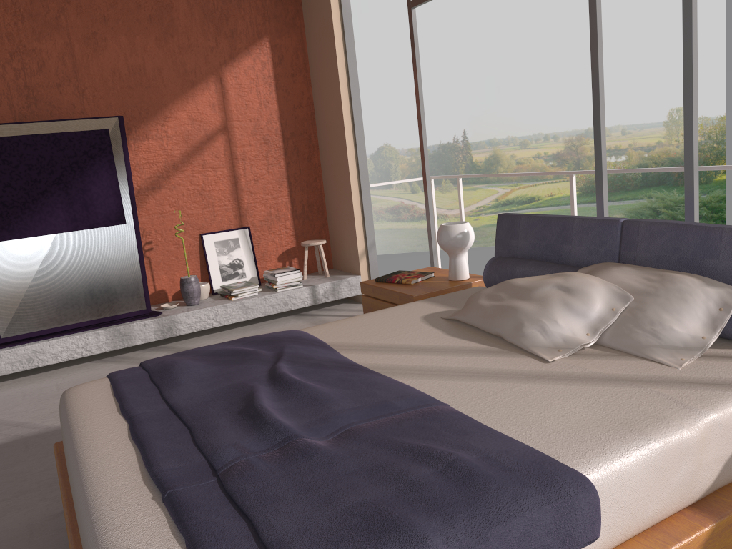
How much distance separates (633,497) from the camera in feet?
5.27

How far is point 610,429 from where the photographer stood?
1.72 metres

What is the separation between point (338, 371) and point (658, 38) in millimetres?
21560

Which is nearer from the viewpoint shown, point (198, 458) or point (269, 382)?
point (198, 458)

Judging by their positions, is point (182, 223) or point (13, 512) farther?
point (182, 223)

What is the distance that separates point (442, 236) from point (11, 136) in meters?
3.19

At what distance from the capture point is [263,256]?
5.98m

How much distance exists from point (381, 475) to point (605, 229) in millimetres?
1863

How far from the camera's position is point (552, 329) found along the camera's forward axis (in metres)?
2.40

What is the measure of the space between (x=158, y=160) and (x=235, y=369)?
349 centimetres

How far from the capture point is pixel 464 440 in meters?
1.69

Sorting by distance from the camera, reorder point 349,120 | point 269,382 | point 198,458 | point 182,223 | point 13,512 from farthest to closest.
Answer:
point 349,120 > point 182,223 > point 13,512 > point 269,382 > point 198,458

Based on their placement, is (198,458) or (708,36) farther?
(708,36)

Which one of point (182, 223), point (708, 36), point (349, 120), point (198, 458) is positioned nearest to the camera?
point (198, 458)

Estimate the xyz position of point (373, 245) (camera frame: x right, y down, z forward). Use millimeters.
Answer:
(69, -267, 5845)

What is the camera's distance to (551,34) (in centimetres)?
2065

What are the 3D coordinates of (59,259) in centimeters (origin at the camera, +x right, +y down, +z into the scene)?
(-228, -11, 473)

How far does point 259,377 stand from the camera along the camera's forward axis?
233cm

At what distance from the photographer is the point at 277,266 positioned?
6.06 meters

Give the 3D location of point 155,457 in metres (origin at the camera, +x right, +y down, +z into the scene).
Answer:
(-0.60, 0.52, 1.79)

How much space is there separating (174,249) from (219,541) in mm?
4496

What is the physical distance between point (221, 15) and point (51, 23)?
1371 mm

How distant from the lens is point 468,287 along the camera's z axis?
3.72 m
